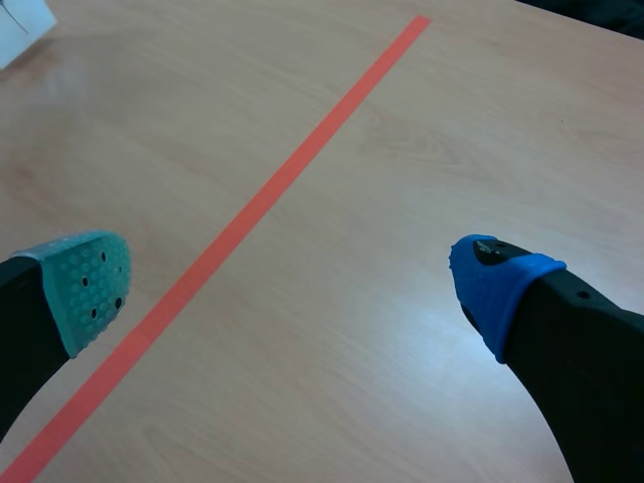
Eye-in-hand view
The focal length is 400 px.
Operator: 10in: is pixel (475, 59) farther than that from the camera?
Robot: Yes
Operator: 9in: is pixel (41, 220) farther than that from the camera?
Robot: Yes
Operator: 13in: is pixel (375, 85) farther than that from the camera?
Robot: Yes
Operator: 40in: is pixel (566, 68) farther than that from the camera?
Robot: No
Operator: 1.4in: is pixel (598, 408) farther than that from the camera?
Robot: Yes
